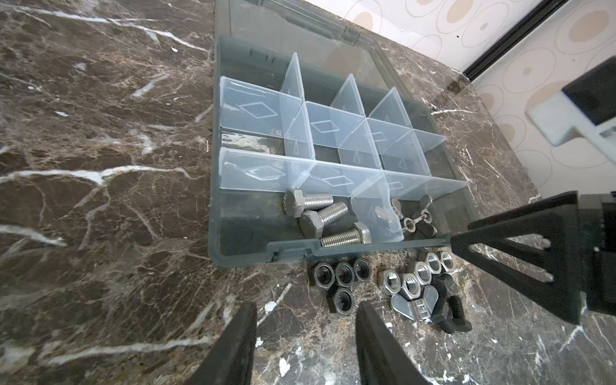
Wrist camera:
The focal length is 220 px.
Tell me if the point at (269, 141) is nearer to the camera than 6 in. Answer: no
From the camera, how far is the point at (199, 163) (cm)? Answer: 19.6
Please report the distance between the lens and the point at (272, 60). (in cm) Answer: 23.3
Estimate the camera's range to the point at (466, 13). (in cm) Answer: 54.1
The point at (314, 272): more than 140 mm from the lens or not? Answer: yes
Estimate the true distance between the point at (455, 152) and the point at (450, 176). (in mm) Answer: 163
